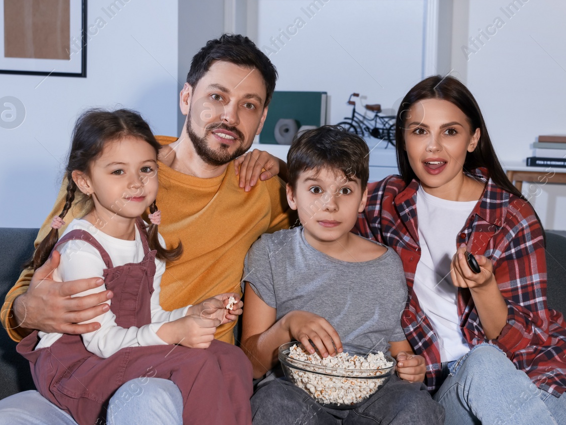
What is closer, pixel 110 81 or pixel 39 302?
pixel 39 302

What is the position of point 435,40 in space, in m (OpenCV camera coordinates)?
(0.67, -0.76, 3.05)

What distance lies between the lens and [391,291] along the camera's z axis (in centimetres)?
160

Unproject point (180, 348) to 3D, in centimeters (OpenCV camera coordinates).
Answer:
(-20, 27, 136)

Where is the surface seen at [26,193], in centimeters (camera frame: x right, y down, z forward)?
(-109, -8, 300)

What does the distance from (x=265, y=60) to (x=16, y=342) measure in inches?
36.6

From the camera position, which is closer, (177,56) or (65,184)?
(65,184)

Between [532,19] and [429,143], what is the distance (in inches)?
75.7

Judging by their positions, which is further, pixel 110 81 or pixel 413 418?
pixel 110 81

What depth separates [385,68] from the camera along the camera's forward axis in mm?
3361

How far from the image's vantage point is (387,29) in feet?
11.0

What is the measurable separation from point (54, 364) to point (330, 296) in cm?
60

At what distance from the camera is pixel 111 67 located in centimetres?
282

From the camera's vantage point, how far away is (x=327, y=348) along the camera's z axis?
4.56 feet

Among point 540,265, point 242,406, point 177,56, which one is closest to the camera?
point 242,406

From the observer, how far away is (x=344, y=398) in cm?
137

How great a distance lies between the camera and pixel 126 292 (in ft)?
4.69

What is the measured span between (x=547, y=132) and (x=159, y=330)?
8.16 ft

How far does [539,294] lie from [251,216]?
704 mm

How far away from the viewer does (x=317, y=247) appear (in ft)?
5.33

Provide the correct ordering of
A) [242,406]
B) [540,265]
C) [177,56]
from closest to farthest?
[242,406], [540,265], [177,56]

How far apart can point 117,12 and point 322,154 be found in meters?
1.55

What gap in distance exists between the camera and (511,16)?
3.23m
